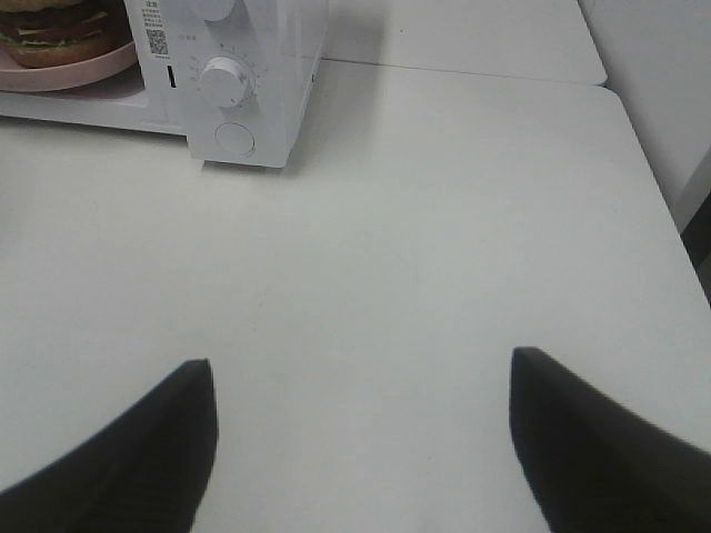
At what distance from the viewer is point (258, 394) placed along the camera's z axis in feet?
1.280

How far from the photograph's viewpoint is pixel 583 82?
2.332ft

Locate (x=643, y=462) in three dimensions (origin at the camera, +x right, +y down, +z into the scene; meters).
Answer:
(0.038, 0.028, 0.073)

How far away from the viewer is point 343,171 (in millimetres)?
564

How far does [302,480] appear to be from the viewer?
0.352 m

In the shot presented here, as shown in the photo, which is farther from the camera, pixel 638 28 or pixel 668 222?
pixel 638 28

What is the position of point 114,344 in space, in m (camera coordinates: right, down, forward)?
(-0.177, 0.073, 0.412)

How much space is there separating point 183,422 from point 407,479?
289mm

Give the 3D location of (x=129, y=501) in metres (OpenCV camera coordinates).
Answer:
(-0.032, 0.036, 0.078)

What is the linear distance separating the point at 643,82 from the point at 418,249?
0.381m

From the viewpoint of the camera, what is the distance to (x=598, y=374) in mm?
416

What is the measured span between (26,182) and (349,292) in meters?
0.326

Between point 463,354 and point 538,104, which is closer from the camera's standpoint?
point 463,354

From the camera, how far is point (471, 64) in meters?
0.726

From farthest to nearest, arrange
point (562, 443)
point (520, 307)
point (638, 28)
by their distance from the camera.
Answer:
point (638, 28), point (520, 307), point (562, 443)

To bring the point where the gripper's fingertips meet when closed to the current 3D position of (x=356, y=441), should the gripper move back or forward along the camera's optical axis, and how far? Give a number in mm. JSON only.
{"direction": "forward", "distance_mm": 250}

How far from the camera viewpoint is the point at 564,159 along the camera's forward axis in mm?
597

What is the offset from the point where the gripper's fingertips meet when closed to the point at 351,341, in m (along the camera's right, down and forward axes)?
(-0.004, 0.042, 0.303)

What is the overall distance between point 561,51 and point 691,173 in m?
0.297

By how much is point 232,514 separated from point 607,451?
31.1 centimetres

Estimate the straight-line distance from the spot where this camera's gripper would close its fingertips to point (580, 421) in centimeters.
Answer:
4.8

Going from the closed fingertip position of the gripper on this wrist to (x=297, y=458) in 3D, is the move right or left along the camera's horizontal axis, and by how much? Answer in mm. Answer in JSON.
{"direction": "left", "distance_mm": 38}

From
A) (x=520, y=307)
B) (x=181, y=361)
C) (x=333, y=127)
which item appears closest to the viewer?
(x=181, y=361)

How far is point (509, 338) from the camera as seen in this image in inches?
17.09

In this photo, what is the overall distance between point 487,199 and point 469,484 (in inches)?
11.05

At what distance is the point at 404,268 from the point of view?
1.569 feet

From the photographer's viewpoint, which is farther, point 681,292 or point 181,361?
point 681,292
